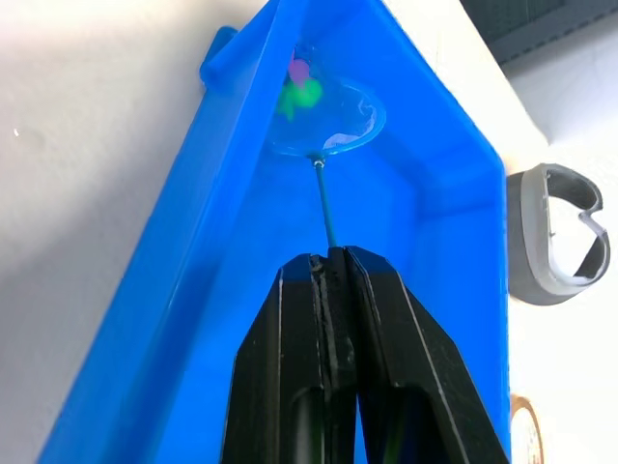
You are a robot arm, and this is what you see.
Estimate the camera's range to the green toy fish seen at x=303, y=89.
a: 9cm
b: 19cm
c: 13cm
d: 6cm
b
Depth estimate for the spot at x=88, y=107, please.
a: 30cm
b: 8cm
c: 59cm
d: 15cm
d
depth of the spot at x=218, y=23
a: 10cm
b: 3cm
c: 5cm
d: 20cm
d
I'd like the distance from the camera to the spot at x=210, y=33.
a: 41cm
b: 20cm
b
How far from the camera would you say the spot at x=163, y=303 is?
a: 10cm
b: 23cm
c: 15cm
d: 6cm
a
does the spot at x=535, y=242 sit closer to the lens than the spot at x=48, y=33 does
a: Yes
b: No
b
